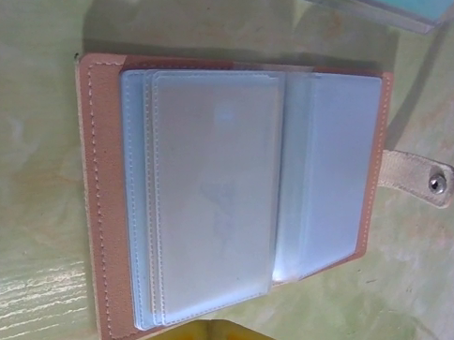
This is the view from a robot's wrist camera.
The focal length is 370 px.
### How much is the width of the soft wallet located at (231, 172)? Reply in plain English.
The soft wallet located at (231, 172) is approximately 0.099 metres in width.

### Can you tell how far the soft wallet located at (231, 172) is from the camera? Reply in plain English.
The z-distance from the camera to the soft wallet located at (231, 172) is 0.140 metres.

